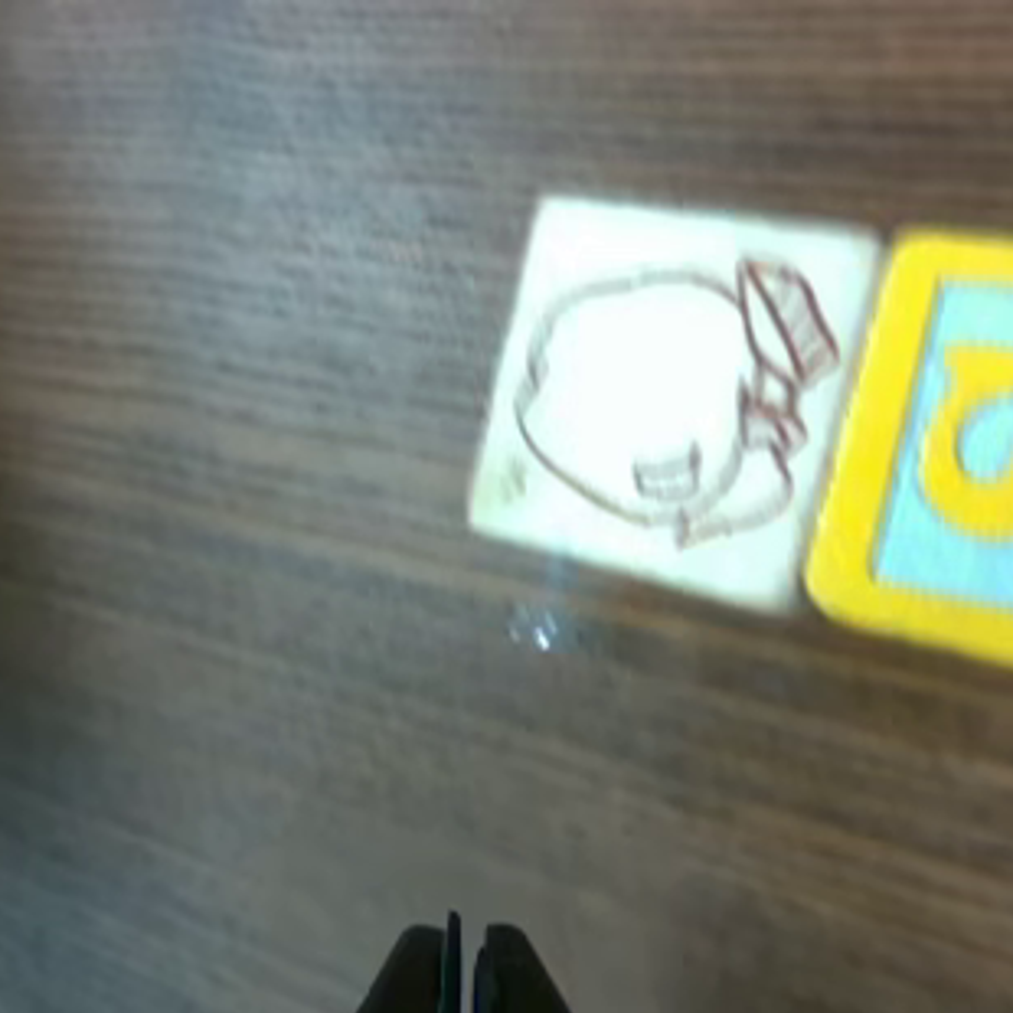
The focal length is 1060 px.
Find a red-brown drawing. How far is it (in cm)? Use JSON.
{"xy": [681, 357], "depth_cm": 8.8}
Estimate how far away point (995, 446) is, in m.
0.079
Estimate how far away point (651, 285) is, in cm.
8.9
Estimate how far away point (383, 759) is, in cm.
13.5
